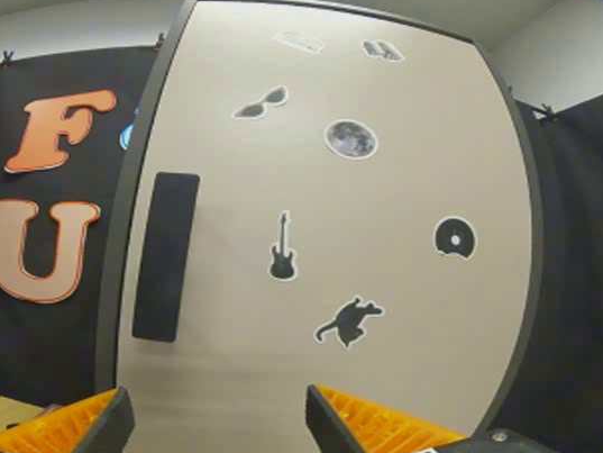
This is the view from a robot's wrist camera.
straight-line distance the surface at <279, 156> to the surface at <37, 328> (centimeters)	83
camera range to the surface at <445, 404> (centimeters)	31
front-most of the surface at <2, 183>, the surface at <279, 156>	surface at <279, 156>
